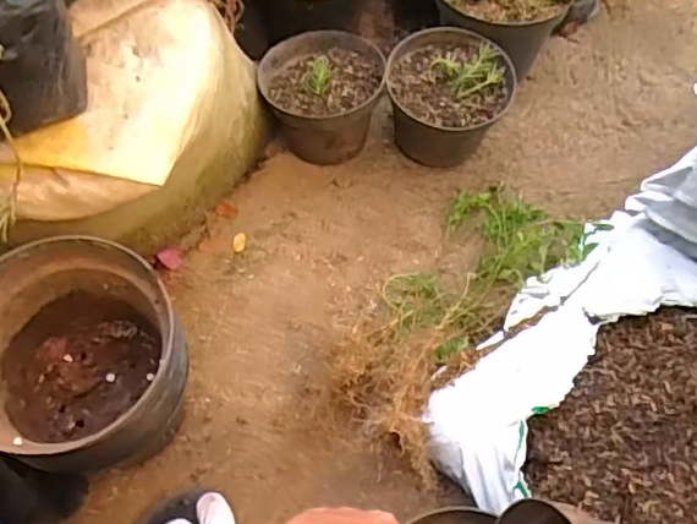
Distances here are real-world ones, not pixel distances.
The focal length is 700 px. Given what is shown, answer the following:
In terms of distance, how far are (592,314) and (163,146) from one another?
446mm

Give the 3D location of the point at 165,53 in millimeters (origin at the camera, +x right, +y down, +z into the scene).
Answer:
(-170, -194, 649)

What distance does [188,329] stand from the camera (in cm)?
76.0

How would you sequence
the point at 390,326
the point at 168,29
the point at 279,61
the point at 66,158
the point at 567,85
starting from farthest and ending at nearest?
the point at 567,85 > the point at 279,61 > the point at 390,326 > the point at 168,29 > the point at 66,158

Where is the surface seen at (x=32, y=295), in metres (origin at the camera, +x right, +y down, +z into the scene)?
(-0.274, 0.029, 0.605)

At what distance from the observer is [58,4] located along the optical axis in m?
0.535

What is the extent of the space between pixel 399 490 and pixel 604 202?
42.9 centimetres

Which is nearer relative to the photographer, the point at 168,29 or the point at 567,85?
the point at 168,29

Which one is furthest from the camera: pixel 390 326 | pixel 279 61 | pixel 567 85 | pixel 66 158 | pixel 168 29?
pixel 567 85

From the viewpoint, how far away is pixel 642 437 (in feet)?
1.998

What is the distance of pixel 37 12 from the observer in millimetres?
512

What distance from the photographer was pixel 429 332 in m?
0.688

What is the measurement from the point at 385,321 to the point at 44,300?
0.325 meters

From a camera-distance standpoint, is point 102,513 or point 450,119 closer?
point 102,513

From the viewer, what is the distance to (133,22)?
25.98 inches

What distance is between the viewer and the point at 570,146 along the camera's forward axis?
88.6cm

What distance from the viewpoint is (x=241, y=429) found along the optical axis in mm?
720

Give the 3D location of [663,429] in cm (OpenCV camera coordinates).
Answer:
(27.6, 14.6, 61.2)

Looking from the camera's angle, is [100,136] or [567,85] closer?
[100,136]

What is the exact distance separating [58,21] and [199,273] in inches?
12.90

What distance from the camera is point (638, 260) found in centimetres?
75.1

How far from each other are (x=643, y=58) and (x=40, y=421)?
0.872 metres

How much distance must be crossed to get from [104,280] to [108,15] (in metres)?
0.257
